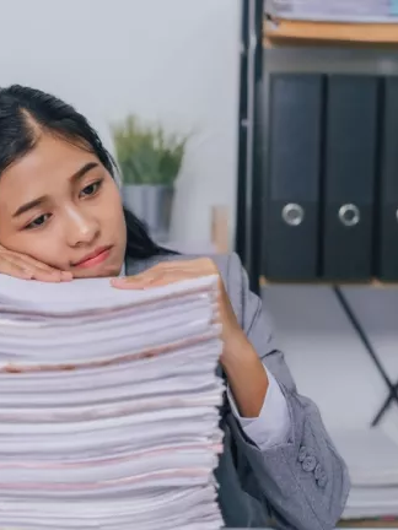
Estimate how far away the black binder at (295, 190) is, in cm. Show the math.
Endpoints: (295, 74), (289, 280)
Real size ≈ 35.4 cm
Apparent size = √((295 − 289)² + (280 − 74)²) = 206 px
Focal length ≈ 860 px
Distance from the camera = focal length × real size ÷ apparent size = 860 × 35.4 ÷ 206 = 147.8 cm
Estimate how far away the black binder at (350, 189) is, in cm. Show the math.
Endpoints: (353, 75), (346, 280)
Real size ≈ 35.4 cm
Apparent size = √((353 − 346)² + (280 − 75)²) = 205 px
Distance from the camera = focal length × real size ÷ apparent size = 860 × 35.4 ÷ 205 = 148.5 cm
